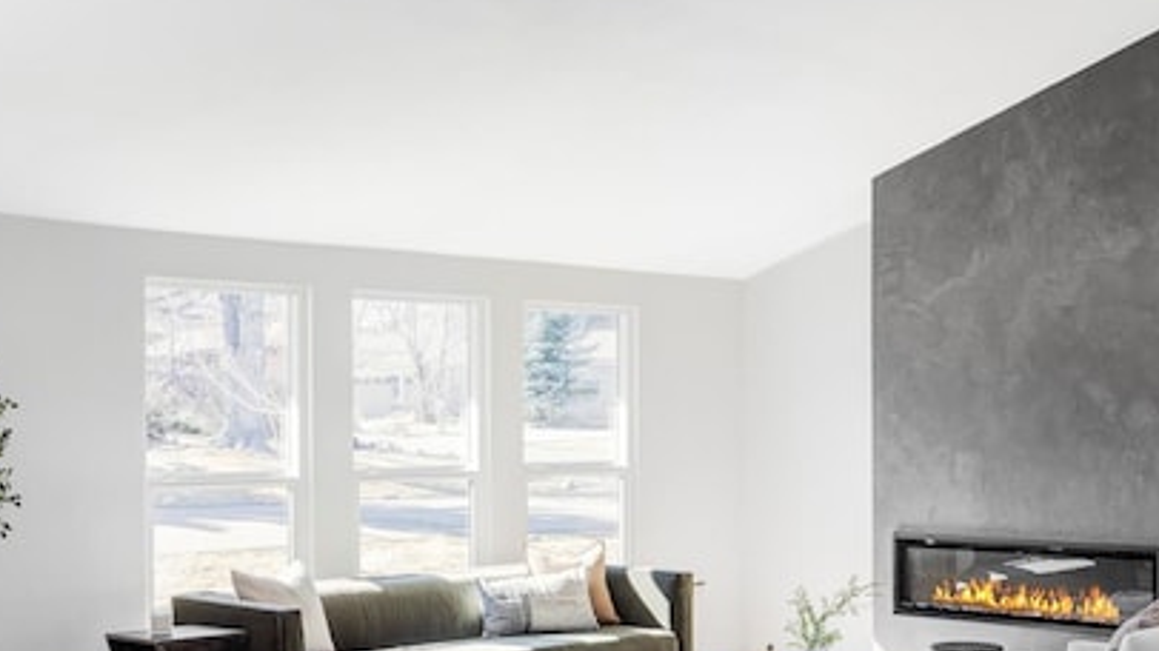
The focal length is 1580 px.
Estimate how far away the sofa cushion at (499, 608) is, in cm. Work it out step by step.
Edge pixels: (503, 579), (503, 637)
Actual size ~ 26.6 cm
Apparent size = 637 - 579 = 58 px
Distance = focal length * actual size / apparent size = 1580 * 26.6 / 58 = 724.6 cm
